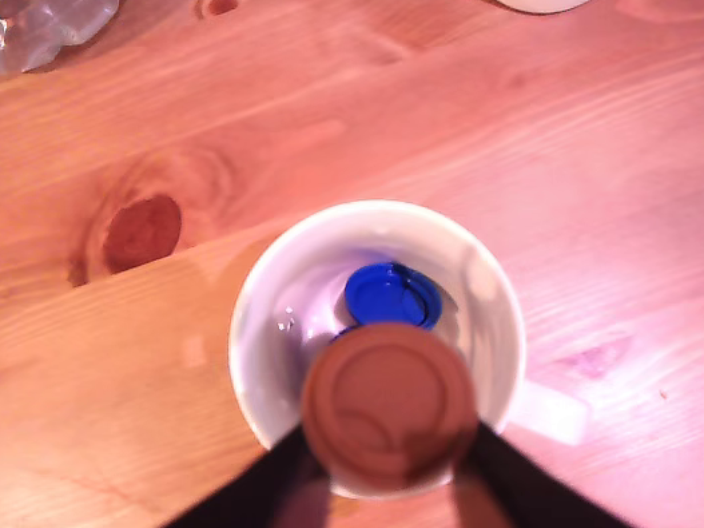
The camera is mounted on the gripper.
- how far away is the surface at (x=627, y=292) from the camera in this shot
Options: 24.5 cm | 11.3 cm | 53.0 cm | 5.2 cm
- 24.5 cm
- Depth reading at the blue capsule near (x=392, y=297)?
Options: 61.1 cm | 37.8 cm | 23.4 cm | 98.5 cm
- 23.4 cm
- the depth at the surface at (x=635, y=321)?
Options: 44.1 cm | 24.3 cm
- 24.3 cm
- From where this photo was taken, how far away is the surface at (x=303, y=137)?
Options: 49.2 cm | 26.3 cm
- 26.3 cm
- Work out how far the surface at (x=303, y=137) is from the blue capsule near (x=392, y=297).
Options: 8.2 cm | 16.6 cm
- 8.2 cm
